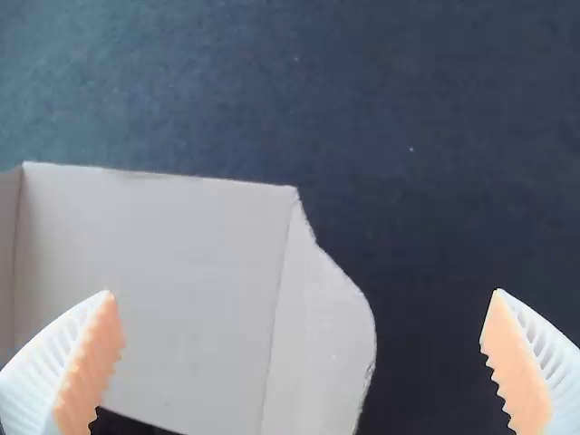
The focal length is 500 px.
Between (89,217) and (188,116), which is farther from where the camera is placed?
(188,116)

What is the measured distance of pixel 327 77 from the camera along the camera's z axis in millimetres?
379

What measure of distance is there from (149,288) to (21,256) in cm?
8.4

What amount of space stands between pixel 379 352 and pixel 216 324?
134mm

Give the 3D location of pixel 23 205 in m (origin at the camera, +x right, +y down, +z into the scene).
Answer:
(-0.149, -0.013, 0.233)

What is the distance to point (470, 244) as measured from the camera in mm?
321

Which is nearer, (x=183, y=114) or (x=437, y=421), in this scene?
(x=437, y=421)

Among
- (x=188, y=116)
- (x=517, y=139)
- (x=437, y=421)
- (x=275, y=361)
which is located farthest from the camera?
(x=188, y=116)

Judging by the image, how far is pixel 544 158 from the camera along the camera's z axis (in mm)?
329

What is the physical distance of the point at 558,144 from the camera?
331mm

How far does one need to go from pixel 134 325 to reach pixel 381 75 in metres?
0.265

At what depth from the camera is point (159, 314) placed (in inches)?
8.72

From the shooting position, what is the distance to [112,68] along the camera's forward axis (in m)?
0.422

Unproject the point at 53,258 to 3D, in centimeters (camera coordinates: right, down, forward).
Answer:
(-12.6, 1.6, 23.0)

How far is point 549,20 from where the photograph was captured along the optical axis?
0.366m

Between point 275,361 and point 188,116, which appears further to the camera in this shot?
point 188,116

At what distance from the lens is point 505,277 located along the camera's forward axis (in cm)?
31.0

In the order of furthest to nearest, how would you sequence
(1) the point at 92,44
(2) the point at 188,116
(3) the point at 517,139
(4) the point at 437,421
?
1. (1) the point at 92,44
2. (2) the point at 188,116
3. (3) the point at 517,139
4. (4) the point at 437,421

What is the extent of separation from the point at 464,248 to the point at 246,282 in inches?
6.79

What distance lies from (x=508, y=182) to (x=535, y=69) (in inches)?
4.47

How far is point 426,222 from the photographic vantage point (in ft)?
1.085

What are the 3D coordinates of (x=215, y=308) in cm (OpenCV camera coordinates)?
(-3.6, 3.5, 21.7)

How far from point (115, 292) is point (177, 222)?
0.048m
